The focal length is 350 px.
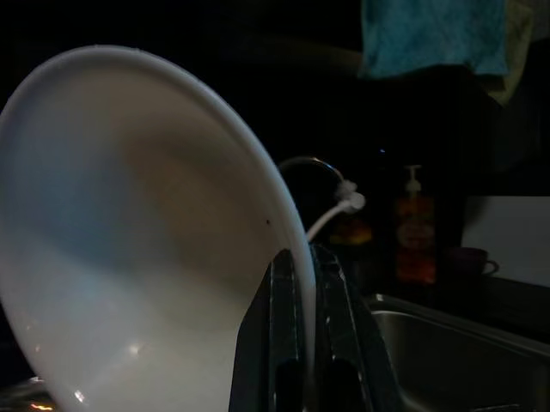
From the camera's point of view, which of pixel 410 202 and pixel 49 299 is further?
pixel 410 202

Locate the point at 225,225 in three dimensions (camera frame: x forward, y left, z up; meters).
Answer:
(0.122, 0.018, -0.007)

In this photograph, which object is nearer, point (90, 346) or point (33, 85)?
point (33, 85)

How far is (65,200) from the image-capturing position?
14.0cm

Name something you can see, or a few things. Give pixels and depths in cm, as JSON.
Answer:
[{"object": "white plate", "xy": [138, 249], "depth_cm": 14.6}]

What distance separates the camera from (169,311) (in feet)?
0.48

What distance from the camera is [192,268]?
0.455ft

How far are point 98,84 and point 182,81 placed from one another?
1.55 inches

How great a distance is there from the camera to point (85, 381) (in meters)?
0.14

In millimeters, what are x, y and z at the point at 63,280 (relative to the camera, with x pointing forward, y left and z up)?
(149, 93, -32)

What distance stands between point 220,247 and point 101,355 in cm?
7.7

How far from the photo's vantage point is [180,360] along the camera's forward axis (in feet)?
0.47

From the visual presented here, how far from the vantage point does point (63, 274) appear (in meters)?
0.15

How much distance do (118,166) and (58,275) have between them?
2.29 inches

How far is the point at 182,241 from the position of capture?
0.14 m

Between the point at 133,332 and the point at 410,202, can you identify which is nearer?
the point at 133,332

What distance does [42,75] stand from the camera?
0.10 meters

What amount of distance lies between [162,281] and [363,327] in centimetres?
10.0
